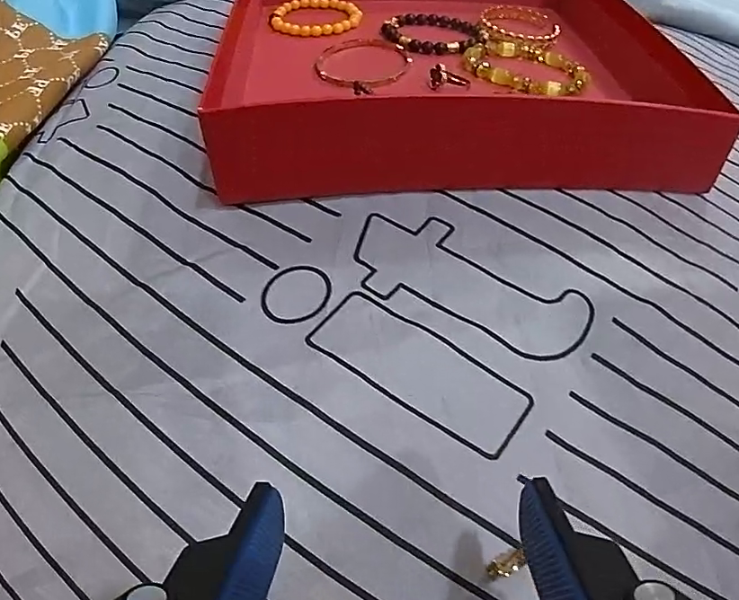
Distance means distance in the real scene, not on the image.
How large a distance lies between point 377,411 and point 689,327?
12.8 centimetres

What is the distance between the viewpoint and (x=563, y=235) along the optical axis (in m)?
0.220

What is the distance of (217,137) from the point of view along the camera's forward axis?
0.654ft

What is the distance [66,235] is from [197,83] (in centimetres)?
12.8

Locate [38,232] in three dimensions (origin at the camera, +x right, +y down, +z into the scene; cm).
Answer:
(-15.3, -3.4, 22.2)

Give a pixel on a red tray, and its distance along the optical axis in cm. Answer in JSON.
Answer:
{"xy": [460, 150], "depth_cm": 21.6}

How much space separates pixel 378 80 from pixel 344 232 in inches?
4.77

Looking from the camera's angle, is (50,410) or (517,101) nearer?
(50,410)

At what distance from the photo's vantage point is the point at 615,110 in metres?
0.201

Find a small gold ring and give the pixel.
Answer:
(504, 561)

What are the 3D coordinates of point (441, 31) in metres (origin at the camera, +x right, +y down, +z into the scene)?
(0.047, -0.184, 0.344)

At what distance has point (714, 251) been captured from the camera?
0.219 meters

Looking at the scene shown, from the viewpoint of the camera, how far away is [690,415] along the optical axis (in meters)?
0.169

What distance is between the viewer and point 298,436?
0.546 feet

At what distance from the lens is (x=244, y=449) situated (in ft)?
0.535

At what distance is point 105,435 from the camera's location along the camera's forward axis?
0.164m

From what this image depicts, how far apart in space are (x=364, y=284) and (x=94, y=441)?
11.1cm

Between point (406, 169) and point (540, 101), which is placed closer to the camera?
point (540, 101)

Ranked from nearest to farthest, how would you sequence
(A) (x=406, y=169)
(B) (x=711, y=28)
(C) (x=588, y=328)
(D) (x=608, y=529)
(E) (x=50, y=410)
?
(D) (x=608, y=529) < (E) (x=50, y=410) < (C) (x=588, y=328) < (A) (x=406, y=169) < (B) (x=711, y=28)
